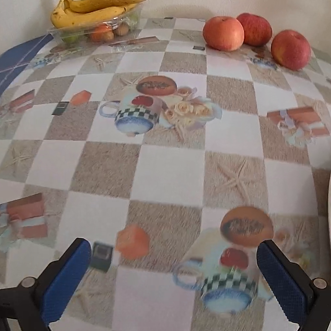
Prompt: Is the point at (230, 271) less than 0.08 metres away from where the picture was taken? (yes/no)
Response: No

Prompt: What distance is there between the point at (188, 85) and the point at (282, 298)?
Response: 0.244 metres

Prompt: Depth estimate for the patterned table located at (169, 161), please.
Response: 0.195 metres

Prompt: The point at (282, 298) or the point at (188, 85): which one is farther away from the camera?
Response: The point at (188, 85)

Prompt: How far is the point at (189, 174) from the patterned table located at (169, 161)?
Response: 0.024 metres

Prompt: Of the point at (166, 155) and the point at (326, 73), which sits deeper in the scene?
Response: The point at (326, 73)

